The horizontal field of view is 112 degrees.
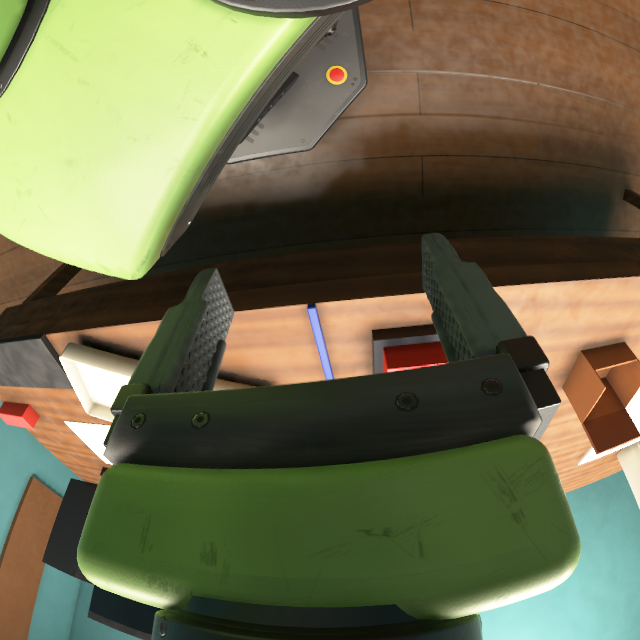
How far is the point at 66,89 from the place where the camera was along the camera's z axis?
3.22 inches

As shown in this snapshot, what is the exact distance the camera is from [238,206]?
3.457 ft

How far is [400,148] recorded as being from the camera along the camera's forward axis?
3.040 ft

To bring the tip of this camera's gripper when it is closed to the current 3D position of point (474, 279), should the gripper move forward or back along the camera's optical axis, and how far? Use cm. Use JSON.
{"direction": "back", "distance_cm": 4.9}

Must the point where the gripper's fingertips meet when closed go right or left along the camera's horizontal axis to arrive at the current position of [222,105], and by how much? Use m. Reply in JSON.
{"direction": "left", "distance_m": 0.035}

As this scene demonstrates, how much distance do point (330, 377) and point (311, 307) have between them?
124mm

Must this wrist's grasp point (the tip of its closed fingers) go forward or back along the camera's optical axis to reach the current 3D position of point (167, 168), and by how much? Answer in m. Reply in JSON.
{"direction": "back", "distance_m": 0.043}

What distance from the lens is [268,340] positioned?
17.21 inches

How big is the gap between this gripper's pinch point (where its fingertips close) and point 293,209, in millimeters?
981

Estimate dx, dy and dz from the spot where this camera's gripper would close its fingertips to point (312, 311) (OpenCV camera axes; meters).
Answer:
(-0.010, 0.011, 0.241)

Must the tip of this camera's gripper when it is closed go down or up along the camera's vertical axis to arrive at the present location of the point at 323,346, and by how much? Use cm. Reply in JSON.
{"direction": "down", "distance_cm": 5.5}

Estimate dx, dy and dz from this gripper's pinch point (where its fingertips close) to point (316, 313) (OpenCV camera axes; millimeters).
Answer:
(-5, 13, 244)

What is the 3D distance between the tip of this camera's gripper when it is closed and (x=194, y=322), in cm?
6.3

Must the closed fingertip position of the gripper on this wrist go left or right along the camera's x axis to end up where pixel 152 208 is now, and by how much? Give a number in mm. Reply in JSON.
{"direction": "left", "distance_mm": 70}

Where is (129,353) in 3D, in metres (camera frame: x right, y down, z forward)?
(-0.302, 0.053, 0.459)

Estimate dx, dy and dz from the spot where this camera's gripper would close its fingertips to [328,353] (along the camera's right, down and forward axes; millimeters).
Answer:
(11, 67, 299)

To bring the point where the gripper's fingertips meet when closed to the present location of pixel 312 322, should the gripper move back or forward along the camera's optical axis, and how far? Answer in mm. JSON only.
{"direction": "forward", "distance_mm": 252}

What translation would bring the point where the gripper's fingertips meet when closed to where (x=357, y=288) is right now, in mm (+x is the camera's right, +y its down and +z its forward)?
(47, -19, 262)
